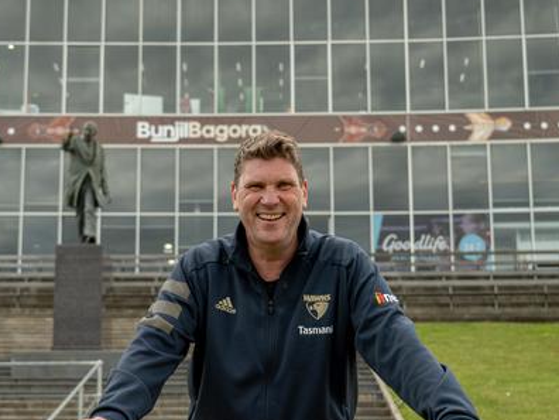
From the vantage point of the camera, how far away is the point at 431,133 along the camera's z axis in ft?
101

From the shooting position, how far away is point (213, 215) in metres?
30.4

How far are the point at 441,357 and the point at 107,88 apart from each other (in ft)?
61.4

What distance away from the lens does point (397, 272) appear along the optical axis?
27219mm

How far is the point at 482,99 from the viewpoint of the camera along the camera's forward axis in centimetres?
3081

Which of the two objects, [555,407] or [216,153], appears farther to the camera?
[216,153]

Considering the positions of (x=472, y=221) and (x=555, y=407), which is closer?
(x=555, y=407)

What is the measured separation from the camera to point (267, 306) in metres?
2.91

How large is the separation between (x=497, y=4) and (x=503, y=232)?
26.5 ft

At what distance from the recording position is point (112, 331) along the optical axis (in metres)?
19.9

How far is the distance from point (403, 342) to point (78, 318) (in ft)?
50.9

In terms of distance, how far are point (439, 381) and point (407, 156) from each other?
2836 centimetres

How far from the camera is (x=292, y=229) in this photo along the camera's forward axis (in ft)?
9.48

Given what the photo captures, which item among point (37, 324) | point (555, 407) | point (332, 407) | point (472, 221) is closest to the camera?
point (332, 407)

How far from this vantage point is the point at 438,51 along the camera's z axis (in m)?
31.4

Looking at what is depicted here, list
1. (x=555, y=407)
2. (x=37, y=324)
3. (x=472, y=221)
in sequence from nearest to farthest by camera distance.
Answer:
(x=555, y=407) → (x=37, y=324) → (x=472, y=221)

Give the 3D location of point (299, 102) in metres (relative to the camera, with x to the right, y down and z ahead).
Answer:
(0.72, -3.79, 31.11)

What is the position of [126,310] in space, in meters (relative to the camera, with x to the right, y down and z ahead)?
(-3.90, 2.56, 22.27)

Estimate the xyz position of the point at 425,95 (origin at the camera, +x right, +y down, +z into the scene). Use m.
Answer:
(5.06, -3.98, 30.91)

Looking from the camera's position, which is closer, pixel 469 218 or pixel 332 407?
pixel 332 407

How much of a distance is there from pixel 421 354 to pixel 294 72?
95.6 feet

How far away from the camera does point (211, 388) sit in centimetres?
290

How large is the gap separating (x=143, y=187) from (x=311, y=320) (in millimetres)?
27964
